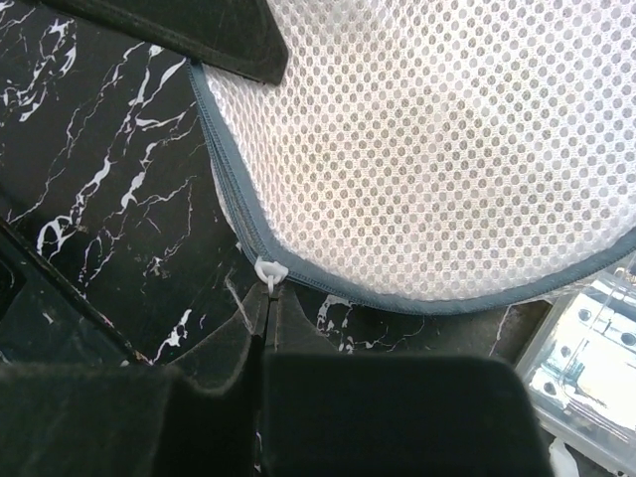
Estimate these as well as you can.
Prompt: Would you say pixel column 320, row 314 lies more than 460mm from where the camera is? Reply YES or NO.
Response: NO

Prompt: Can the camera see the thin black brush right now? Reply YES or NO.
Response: NO

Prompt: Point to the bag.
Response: column 468, row 149

